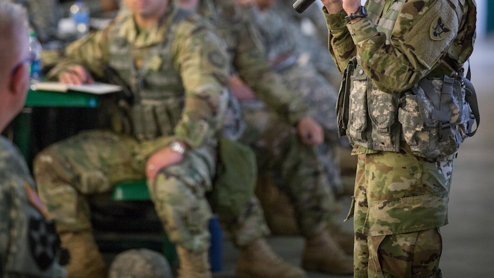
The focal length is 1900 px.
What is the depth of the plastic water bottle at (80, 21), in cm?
1322.7
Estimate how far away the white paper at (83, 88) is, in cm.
790.2
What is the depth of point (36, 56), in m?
8.742
